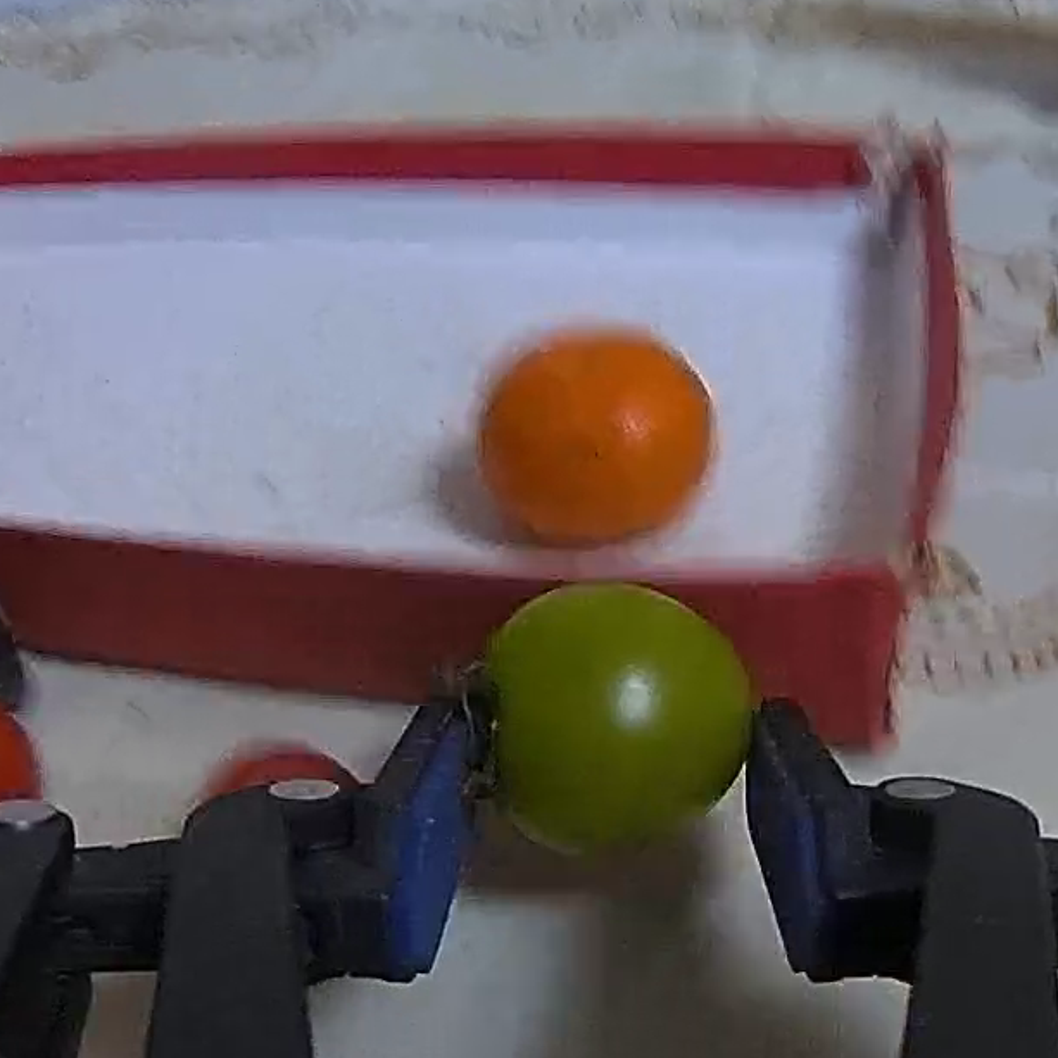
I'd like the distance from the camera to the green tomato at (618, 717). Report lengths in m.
0.127 m
